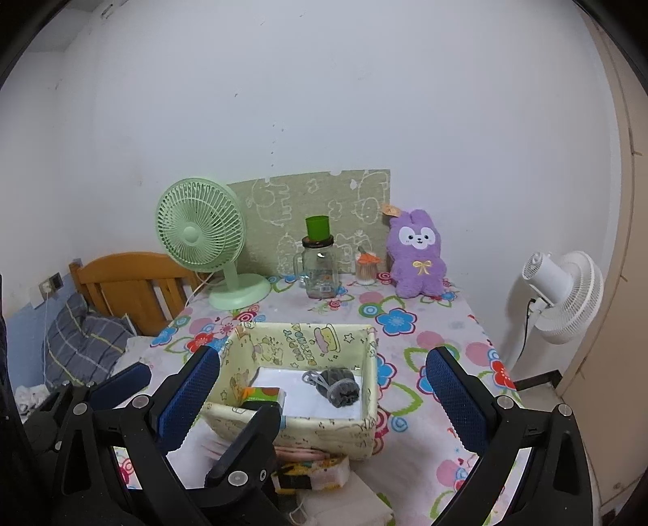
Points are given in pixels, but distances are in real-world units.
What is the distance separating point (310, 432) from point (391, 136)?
2.060 ft

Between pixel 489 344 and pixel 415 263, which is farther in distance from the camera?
pixel 415 263

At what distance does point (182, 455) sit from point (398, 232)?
611mm

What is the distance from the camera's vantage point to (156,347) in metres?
0.450

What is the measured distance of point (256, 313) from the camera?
1.820 ft

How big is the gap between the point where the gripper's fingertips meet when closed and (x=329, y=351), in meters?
0.223

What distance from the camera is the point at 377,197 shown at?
2.004 feet

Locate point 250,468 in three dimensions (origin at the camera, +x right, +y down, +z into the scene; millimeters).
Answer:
(-27, 73, 72)

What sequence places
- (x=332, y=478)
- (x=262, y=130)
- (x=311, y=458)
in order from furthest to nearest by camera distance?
(x=262, y=130)
(x=311, y=458)
(x=332, y=478)

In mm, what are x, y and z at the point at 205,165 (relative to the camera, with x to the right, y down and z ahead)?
(-335, -321, 609)

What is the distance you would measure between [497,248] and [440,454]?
63.4 cm

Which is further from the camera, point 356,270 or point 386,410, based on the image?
point 356,270

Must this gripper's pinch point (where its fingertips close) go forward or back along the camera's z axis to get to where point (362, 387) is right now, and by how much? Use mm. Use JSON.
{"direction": "forward", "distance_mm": 161}

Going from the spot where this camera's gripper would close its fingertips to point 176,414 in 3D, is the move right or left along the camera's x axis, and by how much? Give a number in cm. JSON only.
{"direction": "left", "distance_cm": 5.1}

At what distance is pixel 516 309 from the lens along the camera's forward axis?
69.5 cm

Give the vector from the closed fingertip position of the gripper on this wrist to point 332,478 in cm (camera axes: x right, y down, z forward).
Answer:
(0.9, 14.8, 4.5)

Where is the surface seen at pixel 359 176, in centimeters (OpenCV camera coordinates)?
(9.5, -25.6, 59.3)

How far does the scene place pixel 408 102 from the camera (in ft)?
1.601

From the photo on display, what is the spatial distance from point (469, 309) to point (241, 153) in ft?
2.246

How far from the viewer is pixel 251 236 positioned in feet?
2.278

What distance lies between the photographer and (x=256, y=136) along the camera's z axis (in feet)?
1.860

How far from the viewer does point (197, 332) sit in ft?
1.631

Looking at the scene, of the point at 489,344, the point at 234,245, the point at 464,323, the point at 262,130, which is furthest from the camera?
the point at 262,130

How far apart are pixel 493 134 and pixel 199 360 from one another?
30.75 inches

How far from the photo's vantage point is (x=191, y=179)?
418 mm

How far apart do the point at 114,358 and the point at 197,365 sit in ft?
3.156

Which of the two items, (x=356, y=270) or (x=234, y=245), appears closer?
(x=234, y=245)
